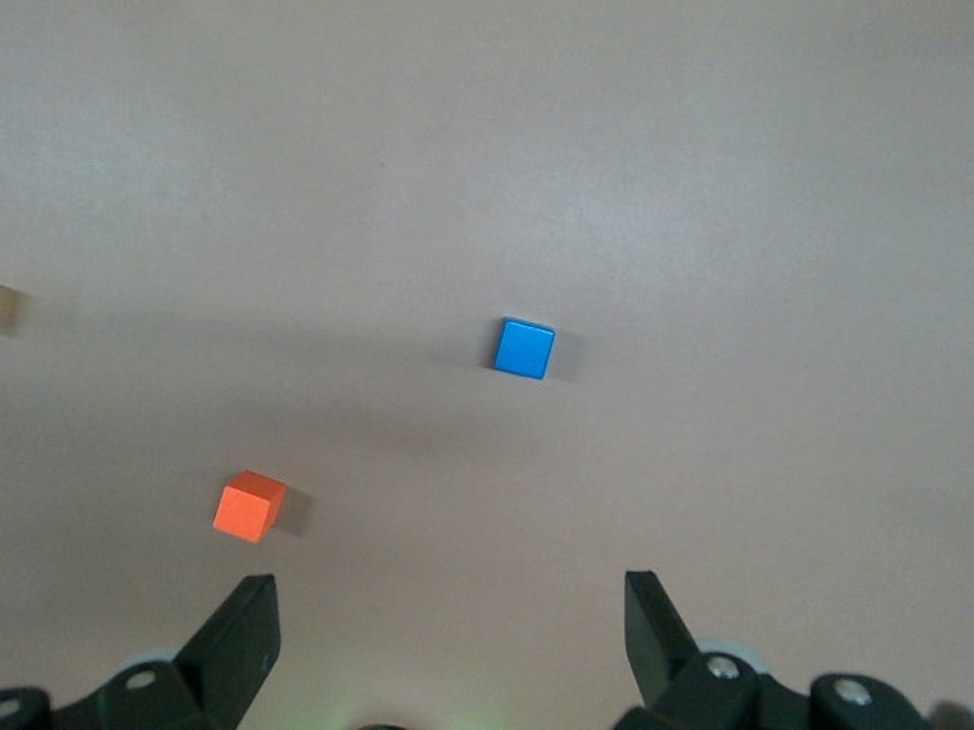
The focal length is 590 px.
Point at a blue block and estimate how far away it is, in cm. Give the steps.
Position in the image: (525, 349)
Opposite edges: (519, 375), (531, 324)
Span in pixels = sqrt((531 - 519)^2 + (375 - 324)^2) = 52 px
True span ≈ 5.1 cm
Distance from the camera = focal length * true span / span in pixels = 590 * 5.1 / 52 = 57.9 cm
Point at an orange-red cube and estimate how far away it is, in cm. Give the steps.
Position in the image: (251, 501)
Opposite edges: (239, 537), (259, 475)
Span in pixels = sqrt((259 - 239)^2 + (537 - 475)^2) = 65 px
True span ≈ 6.7 cm
Distance from the camera = focal length * true span / span in pixels = 590 * 6.7 / 65 = 60.8 cm
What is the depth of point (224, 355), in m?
0.632
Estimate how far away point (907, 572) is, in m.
0.652
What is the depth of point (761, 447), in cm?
63.3
